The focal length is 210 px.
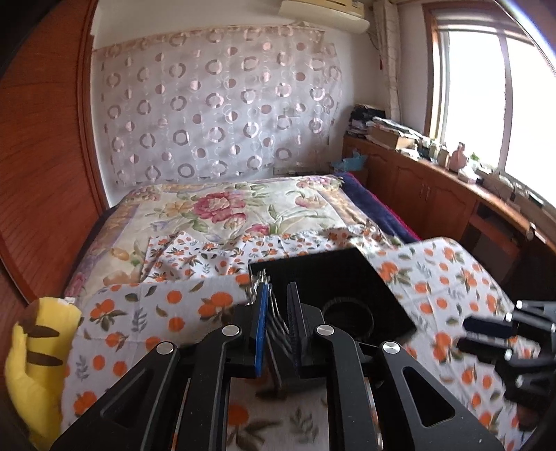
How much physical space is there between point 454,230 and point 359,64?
6.040ft

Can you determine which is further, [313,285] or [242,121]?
[242,121]

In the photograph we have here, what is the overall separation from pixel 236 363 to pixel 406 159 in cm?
170.9

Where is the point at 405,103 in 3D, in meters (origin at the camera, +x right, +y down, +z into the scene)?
(1.238, -1.285, 1.494)

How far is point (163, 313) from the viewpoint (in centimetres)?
22.0

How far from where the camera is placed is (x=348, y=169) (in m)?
1.720

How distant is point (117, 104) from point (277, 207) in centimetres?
178.0

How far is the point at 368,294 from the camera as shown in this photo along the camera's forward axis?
0.689 ft

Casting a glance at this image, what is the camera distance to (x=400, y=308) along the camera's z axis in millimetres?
167

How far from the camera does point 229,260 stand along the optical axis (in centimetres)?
65.5

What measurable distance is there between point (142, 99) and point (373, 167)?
2.154 m

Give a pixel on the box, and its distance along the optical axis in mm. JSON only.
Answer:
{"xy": [334, 278], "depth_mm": 229}

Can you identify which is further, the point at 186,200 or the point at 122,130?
the point at 122,130

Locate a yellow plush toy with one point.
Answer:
[35,357]

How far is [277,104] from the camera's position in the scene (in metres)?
1.686

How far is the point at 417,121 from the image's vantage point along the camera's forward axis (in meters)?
1.457

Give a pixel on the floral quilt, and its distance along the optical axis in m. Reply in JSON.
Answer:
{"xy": [226, 212], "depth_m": 0.983}

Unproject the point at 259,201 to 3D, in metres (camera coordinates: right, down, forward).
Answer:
(-0.091, -0.174, 1.068)

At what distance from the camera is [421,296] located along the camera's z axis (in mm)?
241

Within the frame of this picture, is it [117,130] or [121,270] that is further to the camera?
[117,130]
